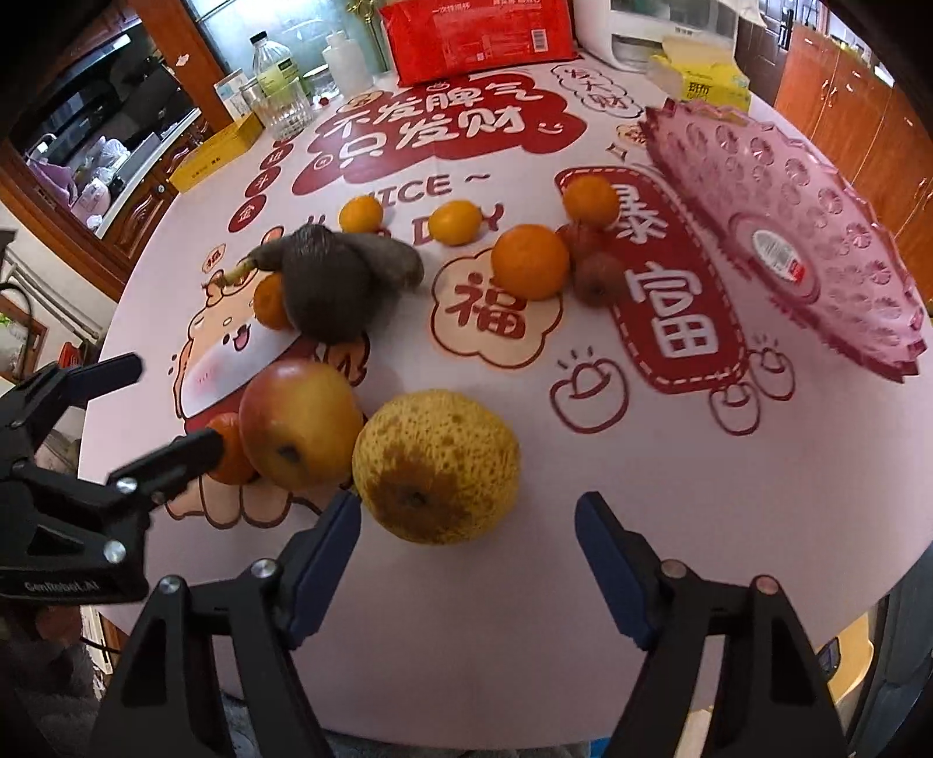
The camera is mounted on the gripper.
Query: Turned upside down by a half turn, would the image show the apple at pixel [300, 422] in its left half? Format: JSON
Result: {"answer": "no"}
Query: Ranking the objects by how close they appear to the image's bottom edge, closest first, does the dark brown tuber at pixel [332, 286] rank above the apple at pixel [300, 422]? Format: JSON
Result: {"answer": "no"}
